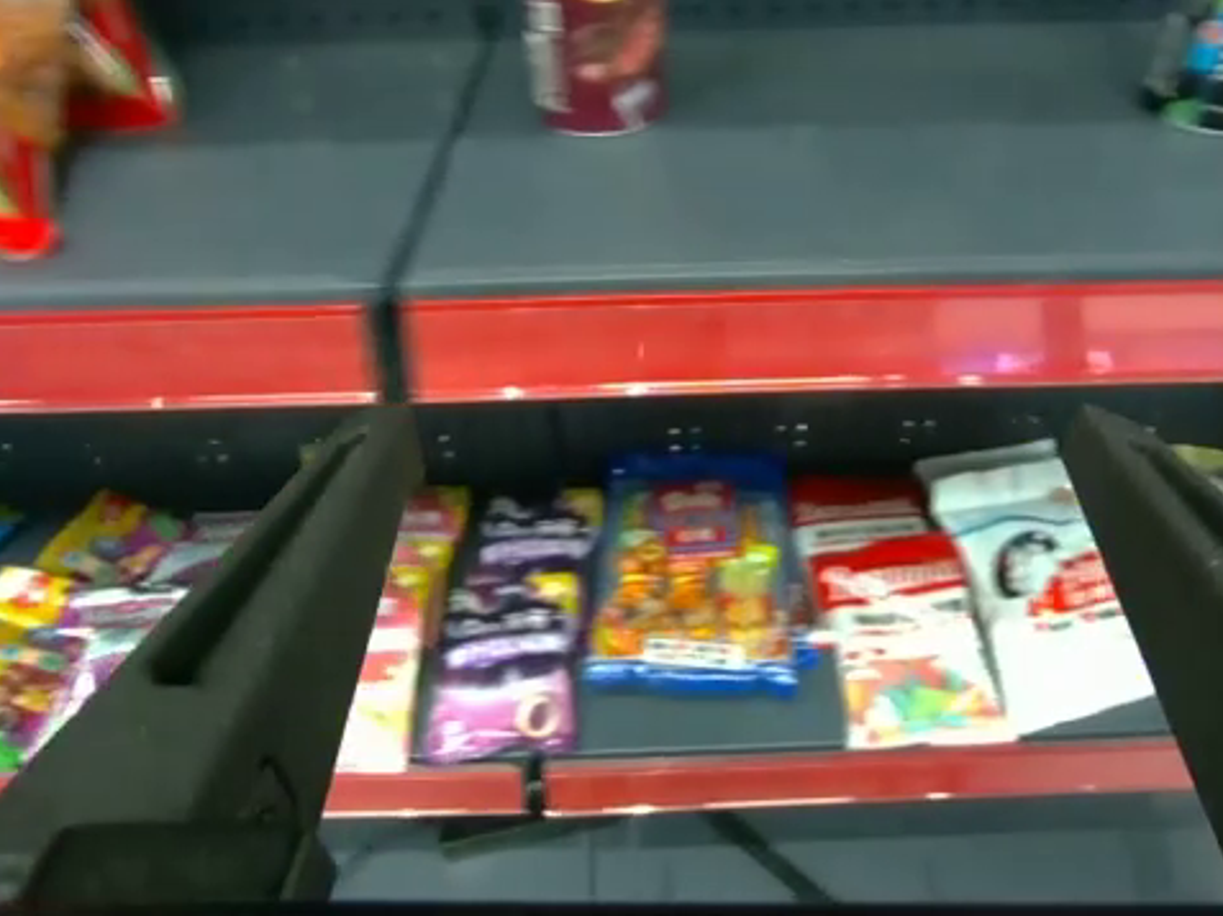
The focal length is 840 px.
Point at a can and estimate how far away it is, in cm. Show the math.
Pixel: (596, 32)
Edge pixels: (529, 64), (660, 64)
Size in the image = 660 - 529 = 131 px
True size ~ 6.5 cm
Distance from the camera = focal length * true size / size in the image = 840 * 6.5 / 131 = 41.7 cm
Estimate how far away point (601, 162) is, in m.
0.402
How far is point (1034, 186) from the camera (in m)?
0.375
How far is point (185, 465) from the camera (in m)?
0.790
